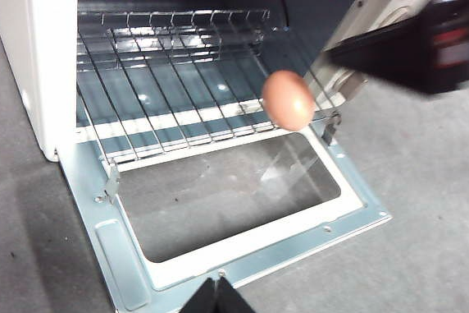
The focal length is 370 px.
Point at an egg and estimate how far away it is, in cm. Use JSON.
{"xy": [287, 100], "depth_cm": 31.1}
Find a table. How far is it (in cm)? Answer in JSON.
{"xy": [6, 246], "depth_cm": 29.8}
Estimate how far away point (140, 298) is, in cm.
27.8
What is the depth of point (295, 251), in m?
0.34
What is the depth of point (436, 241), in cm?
45.7
